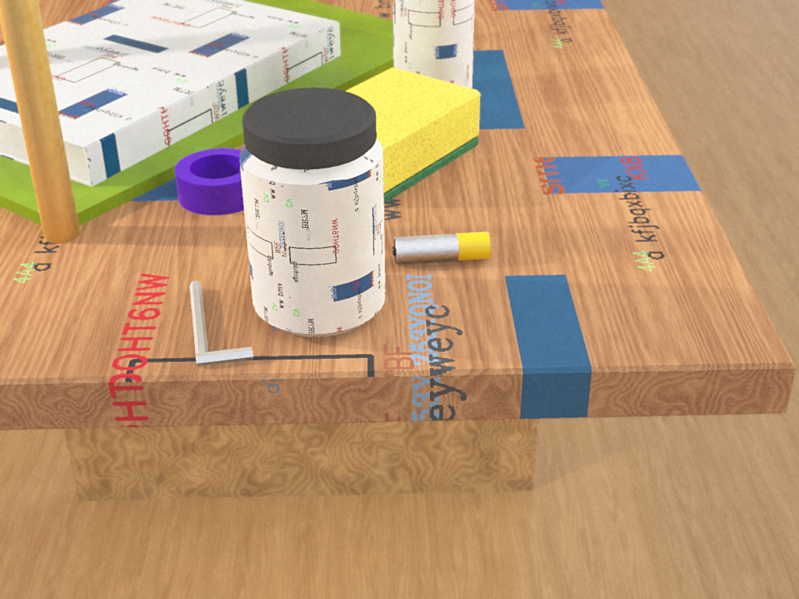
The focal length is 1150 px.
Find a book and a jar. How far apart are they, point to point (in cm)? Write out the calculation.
Book: at (161, 75), depth ≈ 74.3 cm
Jar: at (314, 210), depth ≈ 50.5 cm
Difference across the image ≈ 15.7 cm
Depth difference = 74.3 - 50.5 = 23.8 cm
Distance = √(difference across the image² + depth difference²) = √(15.7² + 23.8²) = 28.5 cm
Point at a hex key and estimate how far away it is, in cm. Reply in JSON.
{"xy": [201, 334], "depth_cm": 54.2}
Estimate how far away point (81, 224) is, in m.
0.644
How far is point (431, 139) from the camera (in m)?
0.679
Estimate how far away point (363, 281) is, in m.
0.536
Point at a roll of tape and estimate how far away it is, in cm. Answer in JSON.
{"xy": [211, 190], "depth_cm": 64.4}
